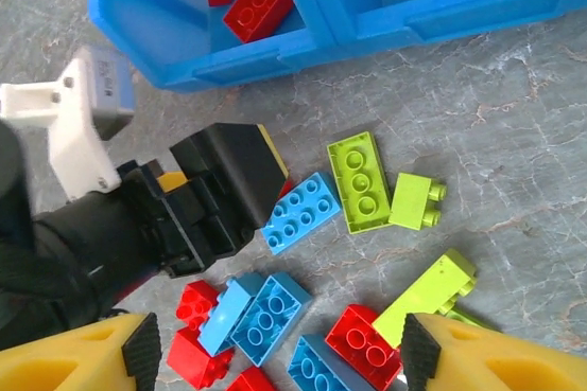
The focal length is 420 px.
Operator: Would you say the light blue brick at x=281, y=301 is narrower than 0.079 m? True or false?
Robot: True
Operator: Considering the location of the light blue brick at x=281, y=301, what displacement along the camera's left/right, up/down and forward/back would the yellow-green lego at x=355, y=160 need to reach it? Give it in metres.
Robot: 0.050 to the left, 0.102 down, 0.014 forward
